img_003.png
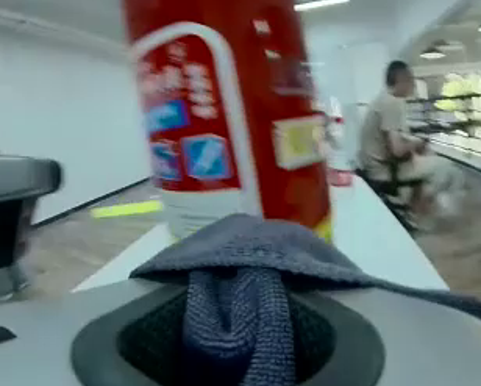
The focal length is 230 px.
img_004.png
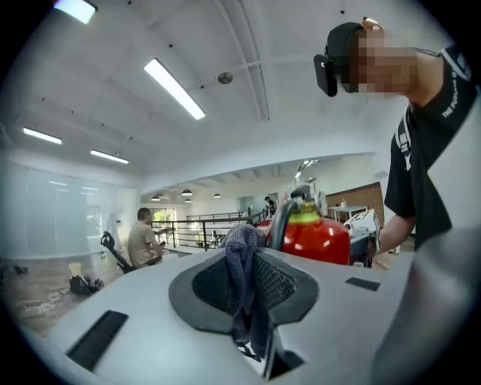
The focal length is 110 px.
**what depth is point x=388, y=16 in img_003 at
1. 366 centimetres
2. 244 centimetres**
1

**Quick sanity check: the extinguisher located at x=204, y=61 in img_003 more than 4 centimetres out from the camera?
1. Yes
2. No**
1

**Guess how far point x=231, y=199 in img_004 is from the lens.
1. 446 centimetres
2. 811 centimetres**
1

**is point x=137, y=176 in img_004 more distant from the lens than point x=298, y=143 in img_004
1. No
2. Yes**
2

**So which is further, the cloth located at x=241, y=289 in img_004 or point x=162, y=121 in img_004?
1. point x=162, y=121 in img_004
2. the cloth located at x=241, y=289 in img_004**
1

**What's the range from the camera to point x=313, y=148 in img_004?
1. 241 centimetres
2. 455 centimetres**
1

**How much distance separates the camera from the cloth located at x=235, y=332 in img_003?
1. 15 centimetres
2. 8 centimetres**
2

